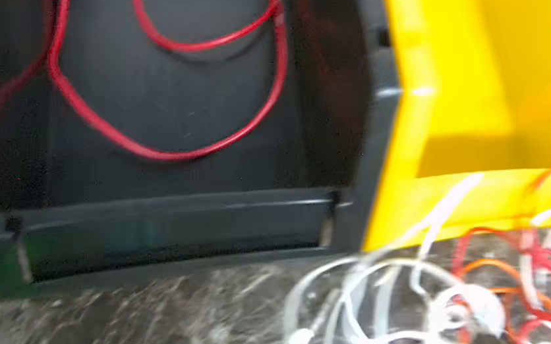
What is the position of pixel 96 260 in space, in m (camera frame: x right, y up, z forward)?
(-0.052, -0.023, 0.143)

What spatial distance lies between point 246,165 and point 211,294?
0.158ft

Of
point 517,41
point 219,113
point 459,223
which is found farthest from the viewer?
point 517,41

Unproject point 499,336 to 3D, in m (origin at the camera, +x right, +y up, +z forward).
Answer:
(0.103, -0.070, 0.201)

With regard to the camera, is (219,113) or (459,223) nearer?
(459,223)

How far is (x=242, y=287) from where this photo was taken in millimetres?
183

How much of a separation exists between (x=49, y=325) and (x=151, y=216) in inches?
2.38

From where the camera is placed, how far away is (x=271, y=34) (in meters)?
0.205

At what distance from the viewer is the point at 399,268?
19.8cm

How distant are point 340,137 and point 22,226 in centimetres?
9.6

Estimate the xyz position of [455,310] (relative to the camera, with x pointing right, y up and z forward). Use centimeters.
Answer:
(8.1, -5.7, 19.7)

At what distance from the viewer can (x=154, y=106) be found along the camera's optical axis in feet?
0.616

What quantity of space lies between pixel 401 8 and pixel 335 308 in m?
0.116

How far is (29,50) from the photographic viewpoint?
0.154 meters

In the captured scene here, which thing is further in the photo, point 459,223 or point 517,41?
point 517,41

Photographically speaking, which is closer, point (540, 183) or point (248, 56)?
point (540, 183)

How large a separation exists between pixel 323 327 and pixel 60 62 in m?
0.144

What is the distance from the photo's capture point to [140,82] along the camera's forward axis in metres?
0.189

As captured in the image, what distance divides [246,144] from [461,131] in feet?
0.362

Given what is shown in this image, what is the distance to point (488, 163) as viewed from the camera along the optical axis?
21.7 centimetres

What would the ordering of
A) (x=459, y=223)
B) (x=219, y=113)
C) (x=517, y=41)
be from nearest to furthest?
(x=459, y=223) → (x=219, y=113) → (x=517, y=41)

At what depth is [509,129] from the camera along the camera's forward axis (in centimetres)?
22.5

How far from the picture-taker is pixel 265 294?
0.185 metres
